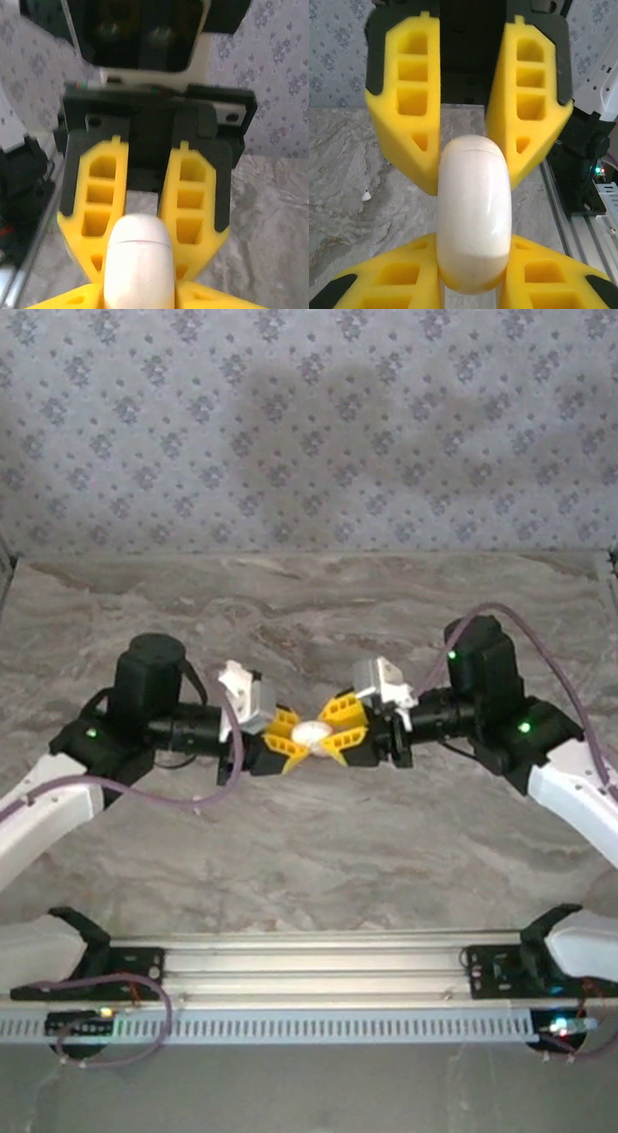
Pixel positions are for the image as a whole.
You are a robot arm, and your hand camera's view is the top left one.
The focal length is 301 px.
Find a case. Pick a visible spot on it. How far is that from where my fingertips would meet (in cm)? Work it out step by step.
Where the fingertips would meet: pixel (139, 297), depth ≈ 9.3 cm
Case: pixel (136, 291), depth ≈ 8.1 cm
Forward = object depth − fingertip depth = 8.1 − 9.3 = -1.2 cm
Right of the fingertips ≈ -0.1 cm
Down from the fingertips ≈ -0.6 cm
Straight-line distance = √(forward² + right² + down²) = √((-1.2)² + (-0.1)² + (-0.6)²) = 1.3 cm
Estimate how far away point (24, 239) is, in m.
0.474
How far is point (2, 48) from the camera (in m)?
0.646
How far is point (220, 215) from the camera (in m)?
0.118
